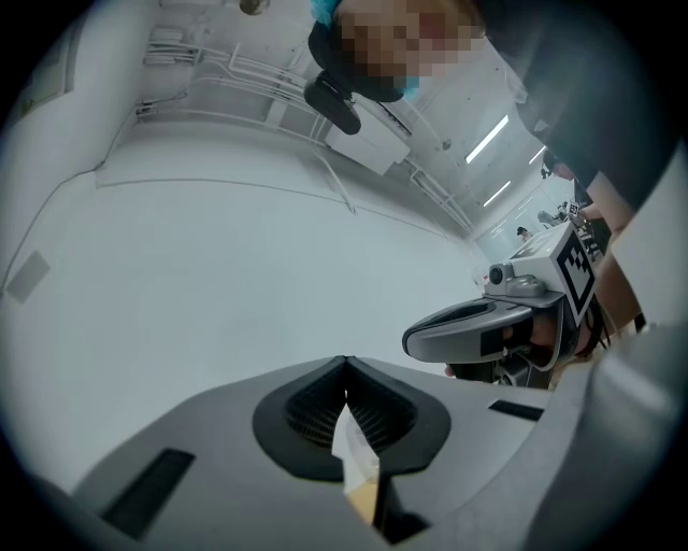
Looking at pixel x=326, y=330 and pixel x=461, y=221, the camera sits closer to pixel x=326, y=330.
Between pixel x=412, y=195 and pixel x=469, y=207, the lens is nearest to pixel x=412, y=195.
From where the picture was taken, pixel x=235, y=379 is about 0.35 meters away.
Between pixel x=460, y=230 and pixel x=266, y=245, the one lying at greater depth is pixel x=460, y=230.
